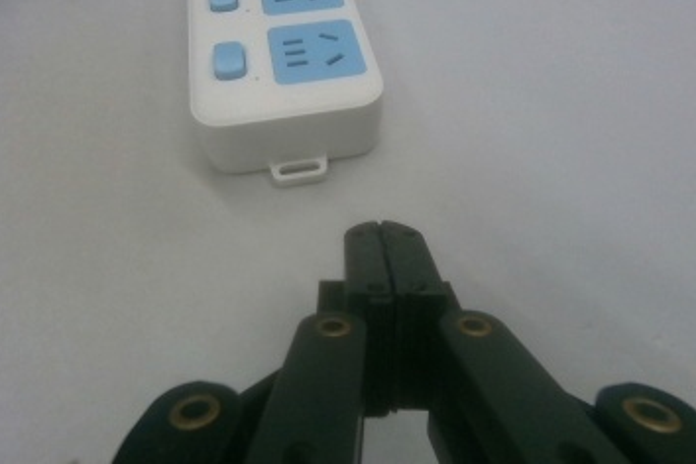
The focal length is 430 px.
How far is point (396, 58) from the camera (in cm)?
20.7
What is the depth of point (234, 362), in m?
0.135
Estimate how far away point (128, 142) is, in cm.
18.0
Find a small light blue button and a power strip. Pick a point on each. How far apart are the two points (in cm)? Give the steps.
Small light blue button: at (227, 56), depth ≈ 16.0 cm
Power strip: at (286, 79), depth ≈ 15.7 cm
Difference in the image plane ≈ 2.5 cm
Depth difference = 16.0 - 15.7 = 0.3 cm
Distance = √(difference in the image plane² + depth difference²) = √(2.5² + 0.3²) = 2.5 cm
